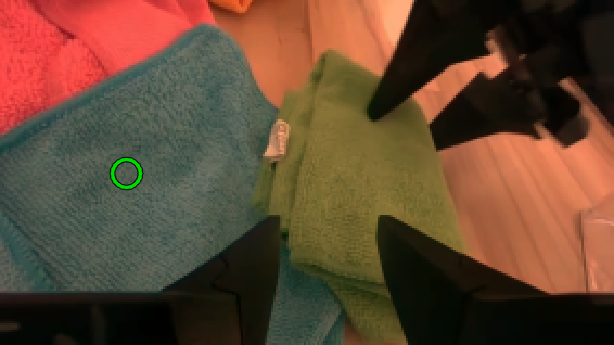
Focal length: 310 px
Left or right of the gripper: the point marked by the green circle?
left
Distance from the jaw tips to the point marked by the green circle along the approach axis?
~31mm
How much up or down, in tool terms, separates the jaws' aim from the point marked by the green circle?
up by 9mm
